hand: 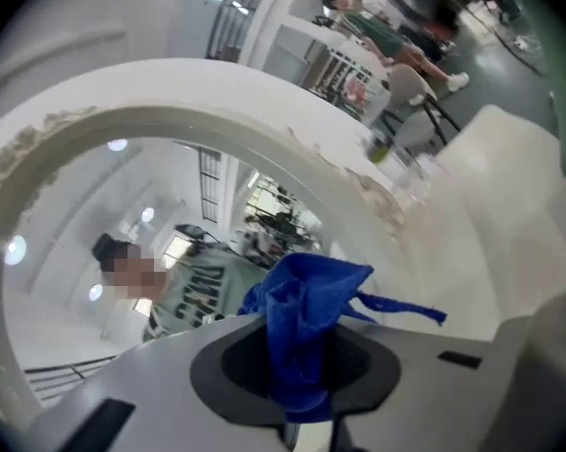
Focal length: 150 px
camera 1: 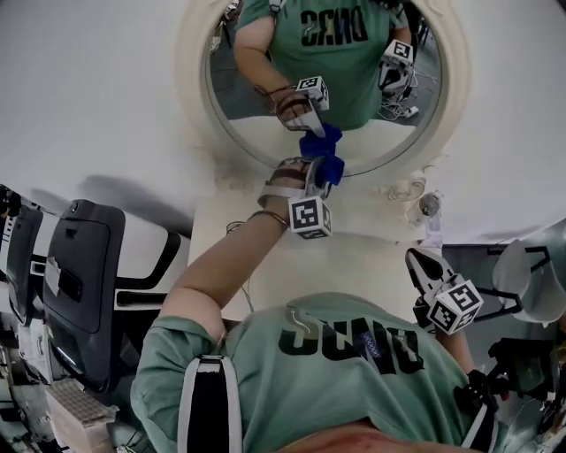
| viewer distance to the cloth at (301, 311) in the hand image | 3 in |
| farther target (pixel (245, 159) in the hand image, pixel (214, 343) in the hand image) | pixel (245, 159) in the hand image |
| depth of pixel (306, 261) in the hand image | 4 in |
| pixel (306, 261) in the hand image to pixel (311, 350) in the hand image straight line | 2 in |
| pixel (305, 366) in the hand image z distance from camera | 3 in |
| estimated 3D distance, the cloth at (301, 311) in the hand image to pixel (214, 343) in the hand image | 2 in |
